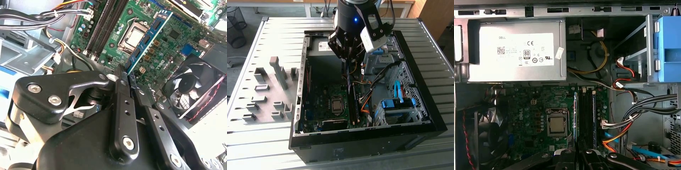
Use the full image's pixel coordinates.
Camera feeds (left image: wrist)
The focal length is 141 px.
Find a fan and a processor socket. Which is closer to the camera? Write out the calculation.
Fan: pixel (191, 88), depth ~ 22.9 cm
Processor socket: pixel (135, 36), depth ~ 29.1 cm
Depths: 22.9 < 29.1
Closer to the camera: fan
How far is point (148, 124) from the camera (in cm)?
8.9
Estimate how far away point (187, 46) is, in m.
0.30
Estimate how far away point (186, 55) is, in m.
0.31
